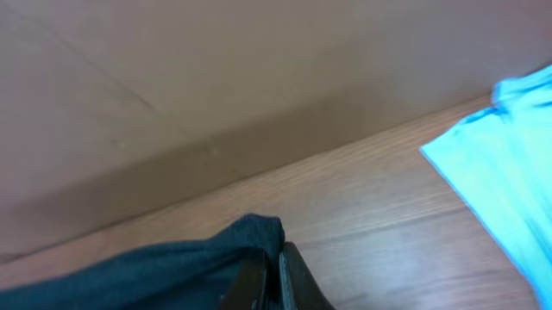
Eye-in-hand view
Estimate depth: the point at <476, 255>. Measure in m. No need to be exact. 0.37 m
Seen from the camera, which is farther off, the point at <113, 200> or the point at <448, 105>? The point at <113, 200>
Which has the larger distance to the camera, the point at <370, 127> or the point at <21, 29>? The point at <370, 127>
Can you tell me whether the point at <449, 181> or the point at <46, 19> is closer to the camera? The point at <46, 19>
